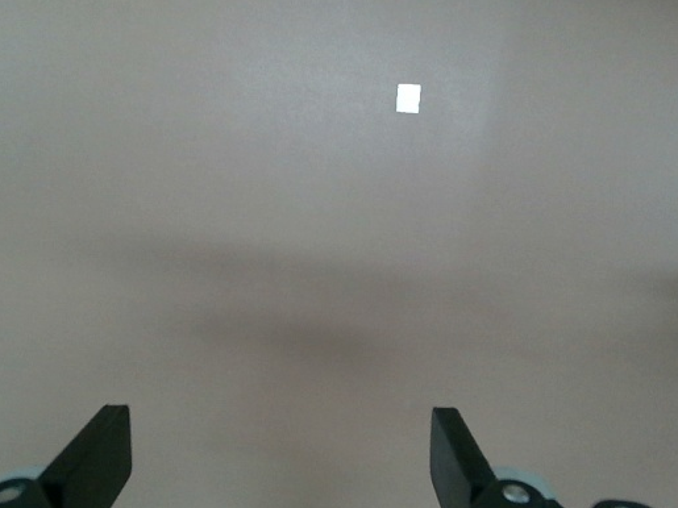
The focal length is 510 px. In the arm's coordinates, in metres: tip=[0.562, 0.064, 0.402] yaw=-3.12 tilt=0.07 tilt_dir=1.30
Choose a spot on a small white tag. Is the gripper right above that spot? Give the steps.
Small white tag: pixel (408, 96)
Where the gripper would land: (313, 223)
Offset right in the picture ≈ 0.104 m
Offset up in the picture ≈ 0.135 m
Picture right, in the arm's axes = (cos(yaw), sin(yaw)) = (cos(-3.12), sin(-3.12)) = (-1.000, -0.022)
Picture up, in the arm's axes = (-sin(yaw), cos(yaw)) = (0.022, -1.000)
Move = offset right × picture right + offset up × picture up = 0.104 × (-1.000, -0.022) + 0.135 × (0.022, -1.000) = (-0.101, -0.137) m
Target = tip + move = (0.562, 0.064) + (-0.101, -0.137) = (0.461, -0.073) m
Length of the move = √((-0.101)² + (-0.137)²) = 0.170 m
Lined up (within 0.02 m)? 0.170 ≥ 0.02, so no
